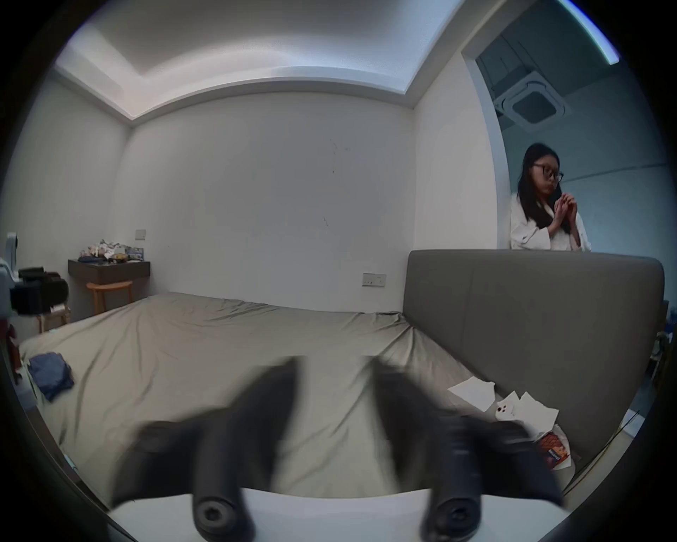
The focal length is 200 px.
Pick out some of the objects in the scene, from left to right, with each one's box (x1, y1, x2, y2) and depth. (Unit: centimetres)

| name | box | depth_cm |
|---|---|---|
| white wall socket | [362, 273, 386, 287] | 146.8 |
| white paper sheet | [448, 376, 495, 412] | 48.5 |

